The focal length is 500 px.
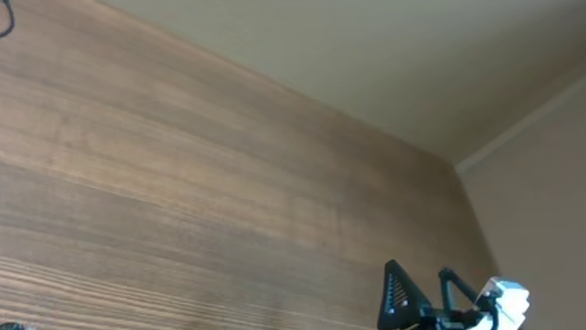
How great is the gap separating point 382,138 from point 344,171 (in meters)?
0.215

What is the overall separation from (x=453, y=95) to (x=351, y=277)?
1.694 feet

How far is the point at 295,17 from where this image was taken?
0.905 metres

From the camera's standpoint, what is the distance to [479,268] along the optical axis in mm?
1061

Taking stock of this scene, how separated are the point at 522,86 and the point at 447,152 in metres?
0.236

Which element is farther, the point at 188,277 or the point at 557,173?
the point at 557,173

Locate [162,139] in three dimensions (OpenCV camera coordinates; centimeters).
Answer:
(-19.4, -3.7, 72.8)

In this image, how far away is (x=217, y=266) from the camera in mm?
653

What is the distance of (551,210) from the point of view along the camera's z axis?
3.427 ft

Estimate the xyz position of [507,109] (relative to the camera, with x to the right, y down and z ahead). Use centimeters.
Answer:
(48.9, -12.7, 115.3)

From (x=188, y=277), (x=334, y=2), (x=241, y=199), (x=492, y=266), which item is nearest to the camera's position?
(x=188, y=277)

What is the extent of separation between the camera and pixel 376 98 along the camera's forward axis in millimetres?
1083

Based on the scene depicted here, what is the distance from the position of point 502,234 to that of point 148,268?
82.8 centimetres

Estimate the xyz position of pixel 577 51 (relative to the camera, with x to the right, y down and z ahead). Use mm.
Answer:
(586, -234, 1044)

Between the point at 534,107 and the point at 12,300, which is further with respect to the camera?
the point at 534,107

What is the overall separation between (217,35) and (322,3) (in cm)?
20.0

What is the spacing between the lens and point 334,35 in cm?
94.8

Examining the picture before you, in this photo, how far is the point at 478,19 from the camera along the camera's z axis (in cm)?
95.7

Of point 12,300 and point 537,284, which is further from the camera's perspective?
point 537,284

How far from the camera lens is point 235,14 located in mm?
888

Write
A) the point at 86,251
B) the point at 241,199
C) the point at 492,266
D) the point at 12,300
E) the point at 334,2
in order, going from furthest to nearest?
the point at 492,266 > the point at 334,2 > the point at 241,199 > the point at 86,251 > the point at 12,300

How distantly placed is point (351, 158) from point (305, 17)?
29.0 cm

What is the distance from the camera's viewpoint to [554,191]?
105.4 centimetres
